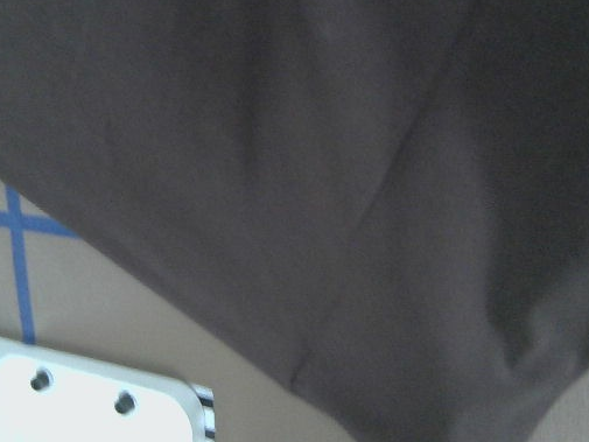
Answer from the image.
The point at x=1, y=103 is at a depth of 294 mm.
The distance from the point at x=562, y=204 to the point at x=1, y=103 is 287 mm.
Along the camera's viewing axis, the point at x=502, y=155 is 222 mm out.
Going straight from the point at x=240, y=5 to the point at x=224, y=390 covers 195 mm.
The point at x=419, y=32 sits 221 mm from the camera.
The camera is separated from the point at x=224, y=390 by 290 mm.
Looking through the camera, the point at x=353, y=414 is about 269 mm away.
